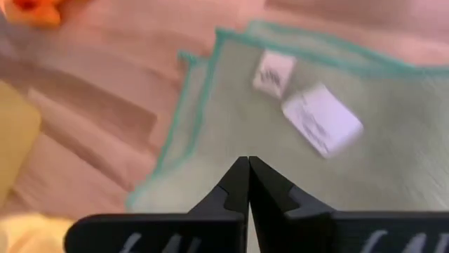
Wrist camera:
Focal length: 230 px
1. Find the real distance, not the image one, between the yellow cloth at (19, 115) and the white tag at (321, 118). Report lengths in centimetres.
About 35.6 centimetres.
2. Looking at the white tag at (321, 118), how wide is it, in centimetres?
About 5.4 centimetres.
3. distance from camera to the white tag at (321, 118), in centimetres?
About 18.6 centimetres.
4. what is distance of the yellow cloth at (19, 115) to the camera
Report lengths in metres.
About 0.285 metres.
